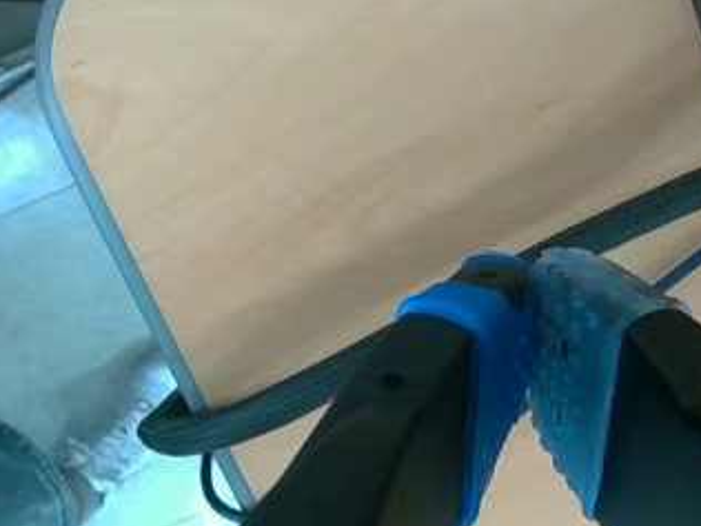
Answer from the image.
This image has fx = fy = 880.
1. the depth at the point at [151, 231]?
About 34.5 cm.
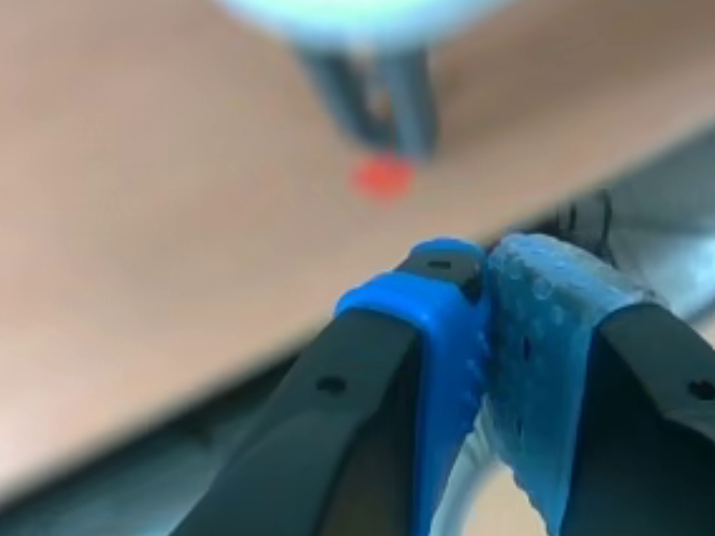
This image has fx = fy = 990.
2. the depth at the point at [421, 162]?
About 45.5 cm.
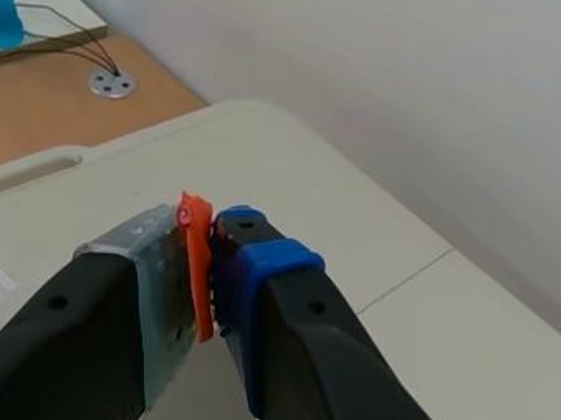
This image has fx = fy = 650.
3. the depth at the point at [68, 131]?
About 93.0 cm.
